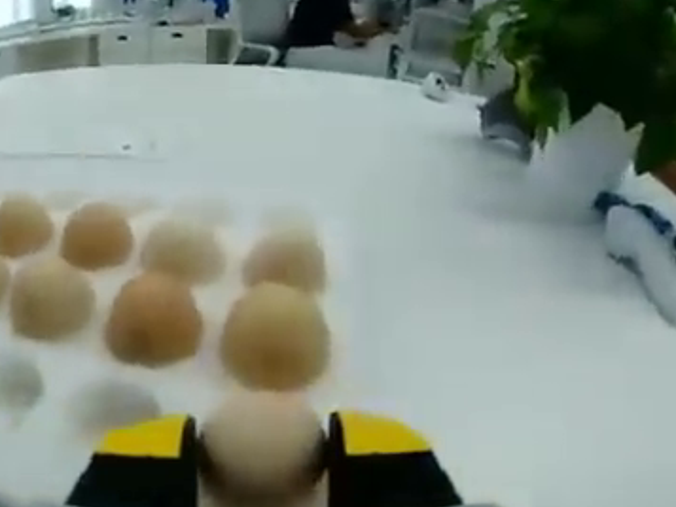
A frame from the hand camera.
1. Which has the larger distance to the camera, point (x=209, y=254) or the egg located at (x=262, y=449)?
point (x=209, y=254)
2. Nearer to camera: point (x=360, y=148), or the table located at (x=449, y=294)?
table located at (x=449, y=294)
3. camera distance: point (x=78, y=369) less than point (x=542, y=116)? Yes or no?
yes
4. Estimate the camera's range to point (x=122, y=258). [millimeters] Just the number.
181
5. Give me the depth of point (x=514, y=286). [millimeters] Just the number.
271
6. What's the z-distance of point (x=536, y=104) from the camera (millimeters)? Just the number.
361
